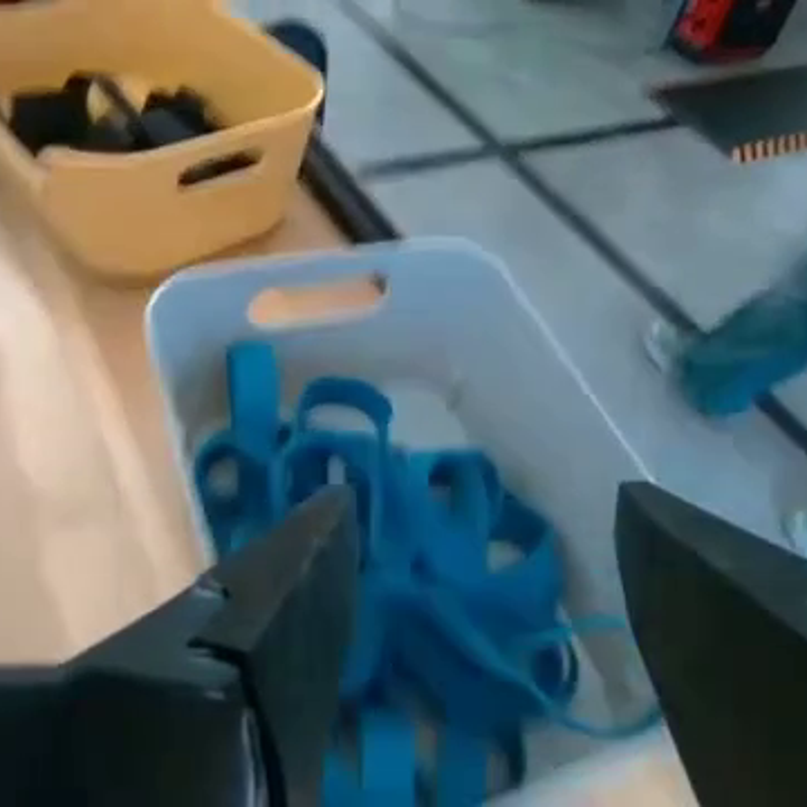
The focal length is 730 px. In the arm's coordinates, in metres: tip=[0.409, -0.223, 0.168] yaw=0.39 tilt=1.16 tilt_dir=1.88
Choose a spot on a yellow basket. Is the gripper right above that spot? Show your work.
Yellow basket: at (137, 223)
Going straight down, the gripper lands: below the image
Gap right in the image ~ -0.117 m
Gap up in the image ~ 0.228 m
Image right, in the arm's axes = (cos(yaw), sin(yaw)) = (cos(0.39), sin(0.39)) = (0.925, 0.380)
Image up, in the arm's axes = (-sin(yaw), cos(yaw)) = (-0.380, 0.925)
Move = gap right * image right + gap up * image up = -0.117 * (0.925, 0.380) + 0.228 * (-0.380, 0.925) = (-0.195, 0.166) m
New position = tip + move = (0.409, -0.223) + (-0.195, 0.166) = (0.214, -0.057) m
Length of the move = sqrt((-0.195)**2 + 0.166**2) = 0.256 m
Lined up (within 0.02 m)? 0.256 >= 0.02, so no
